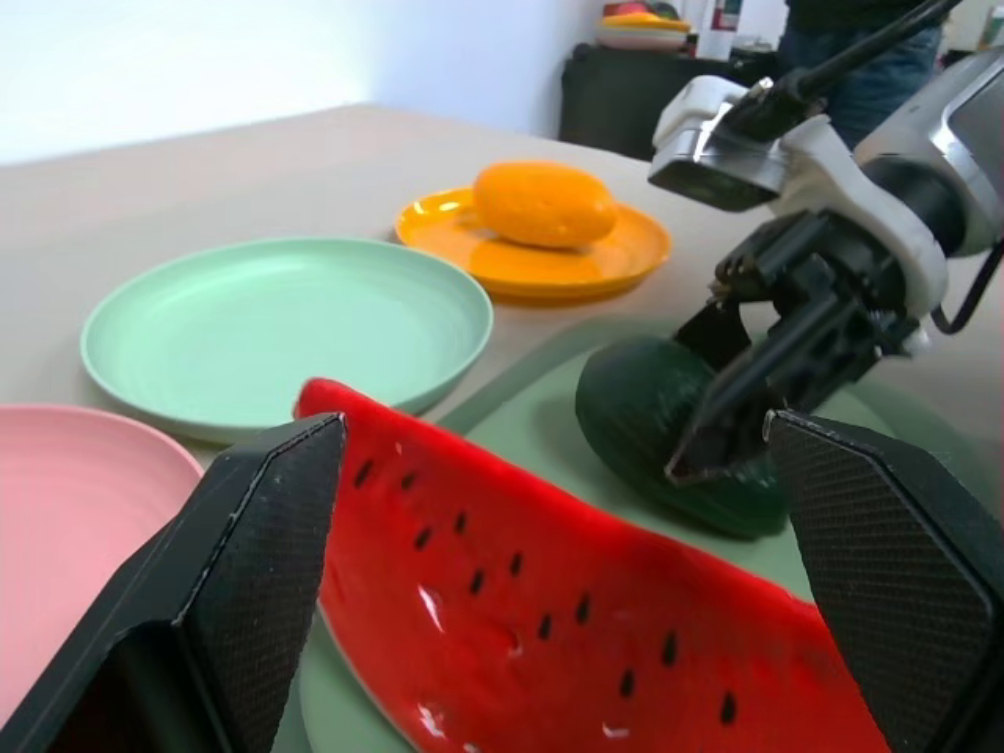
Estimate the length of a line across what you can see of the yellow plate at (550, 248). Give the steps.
True size ≈ 18.0 cm
Opposite edges: (398, 233), (665, 261)
Size in the image = √((665 − 398)² + (261 − 233)²) = 268 px
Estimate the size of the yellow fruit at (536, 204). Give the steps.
True size ≈ 9.9 cm
Opposite edges: (474, 204), (615, 204)
Size in the image = 615 − 474 = 141 px
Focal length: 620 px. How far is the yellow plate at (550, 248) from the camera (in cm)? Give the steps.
Depth = focal length × true size ÷ size in the image = 620 × 18.0 ÷ 268 = 41.6 cm
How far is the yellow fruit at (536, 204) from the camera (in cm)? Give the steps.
Depth = focal length × true size ÷ size in the image = 620 × 9.9 ÷ 141 = 43.5 cm
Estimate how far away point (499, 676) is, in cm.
13.8
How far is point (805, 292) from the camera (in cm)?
20.5
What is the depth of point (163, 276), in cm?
35.1
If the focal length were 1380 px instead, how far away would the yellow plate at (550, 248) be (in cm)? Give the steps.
Depth = focal length × true size ÷ size in the image = 1380 × 18.0 ÷ 268 = 92.7 cm
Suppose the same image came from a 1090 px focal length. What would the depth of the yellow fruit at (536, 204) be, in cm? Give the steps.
Depth = focal length × true size ÷ size in the image = 1090 × 9.9 ÷ 141 = 76.5 cm
